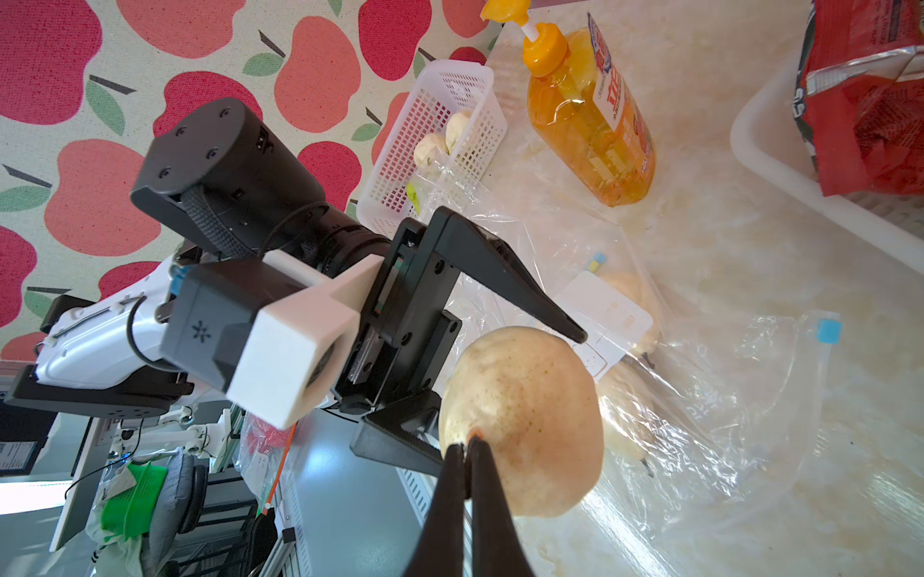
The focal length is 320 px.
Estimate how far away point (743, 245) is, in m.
0.326
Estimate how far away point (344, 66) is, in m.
0.618
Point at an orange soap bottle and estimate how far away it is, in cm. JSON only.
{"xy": [585, 117], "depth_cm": 29.9}
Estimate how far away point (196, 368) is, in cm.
8.6
